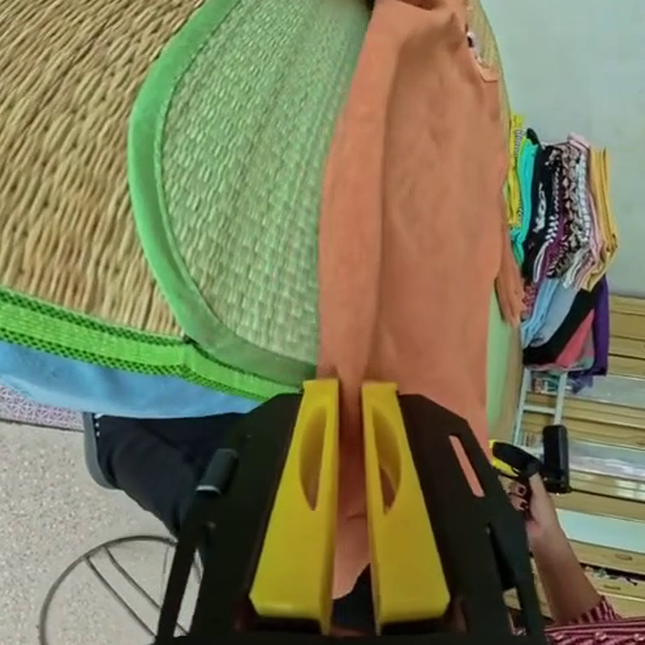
* **range to the spot at pixel (85, 537) (mm):** 708
* **the spot at pixel (528, 250) observed depth (mm):** 1143
* **range to the spot at pixel (124, 378) (mm):** 181
* **distance from camera to the spot at pixel (26, 385) (mm):** 169
* **sensor-to-spot at pixel (553, 193) distance (mm):** 1047
* **the spot at pixel (527, 435) camera range (mm):** 1864
* **the spot at pixel (104, 549) camera range (mm):** 741
